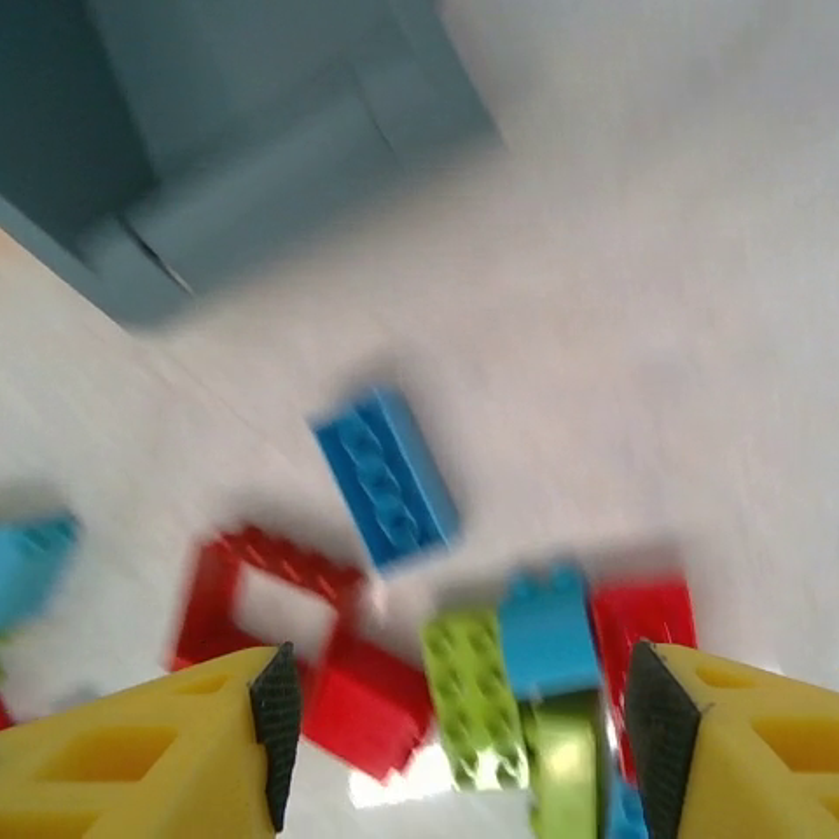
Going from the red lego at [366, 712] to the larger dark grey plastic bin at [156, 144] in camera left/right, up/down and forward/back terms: 3.8 inches left, 9.0 inches up and 1.9 inches forward.
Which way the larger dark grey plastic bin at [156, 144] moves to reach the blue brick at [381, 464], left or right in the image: right.
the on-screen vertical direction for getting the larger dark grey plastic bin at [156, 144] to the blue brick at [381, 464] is down
